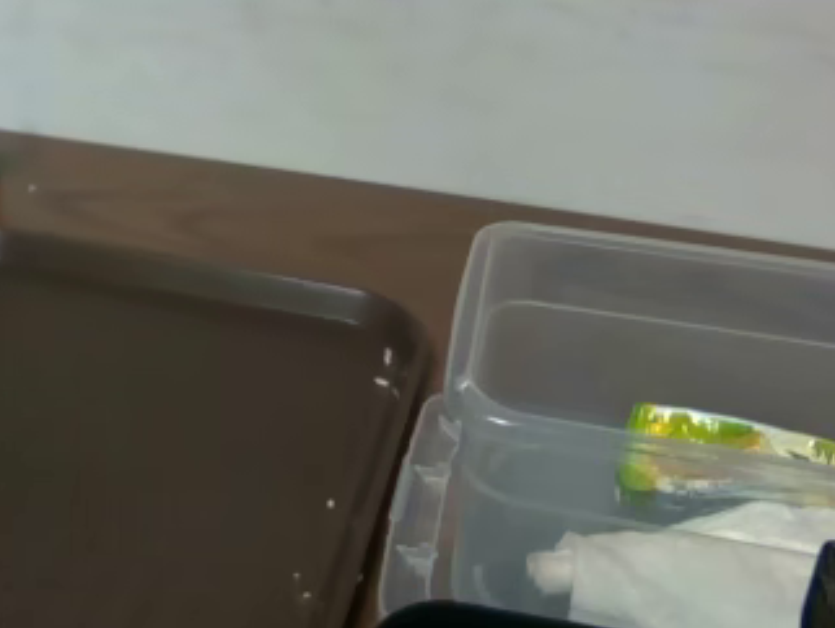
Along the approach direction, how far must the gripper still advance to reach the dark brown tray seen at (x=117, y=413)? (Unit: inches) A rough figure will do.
10
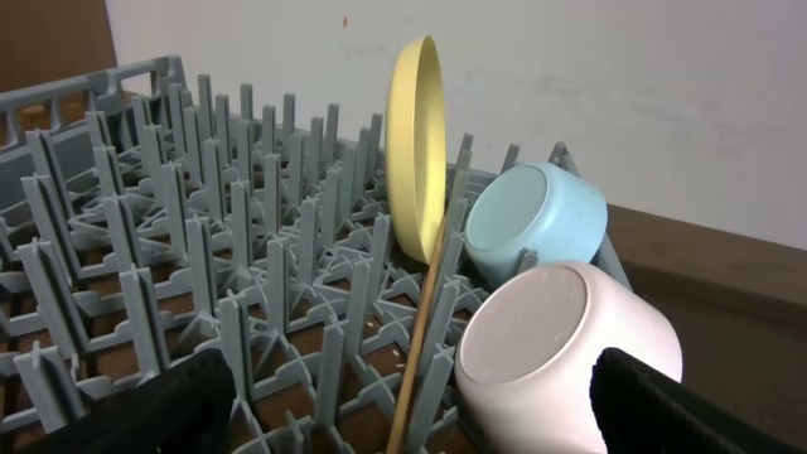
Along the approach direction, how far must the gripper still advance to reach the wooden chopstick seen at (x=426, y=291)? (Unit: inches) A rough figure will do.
7
